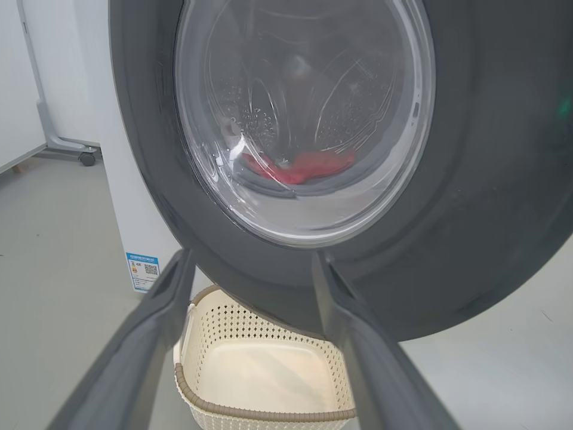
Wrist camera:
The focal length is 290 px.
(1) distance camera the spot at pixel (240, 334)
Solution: The camera sees the spot at pixel (240, 334) at a depth of 56.9 centimetres.
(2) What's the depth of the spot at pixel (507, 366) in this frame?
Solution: The spot at pixel (507, 366) lies at roughly 64.3 centimetres from the camera.
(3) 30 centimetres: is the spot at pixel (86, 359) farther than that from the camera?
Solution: yes
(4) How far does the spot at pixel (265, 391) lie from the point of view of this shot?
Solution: The spot at pixel (265, 391) is at a depth of 50.4 centimetres.
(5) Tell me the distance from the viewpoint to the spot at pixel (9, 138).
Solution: Along the camera's viewing axis, the spot at pixel (9, 138) is 91.8 centimetres out.
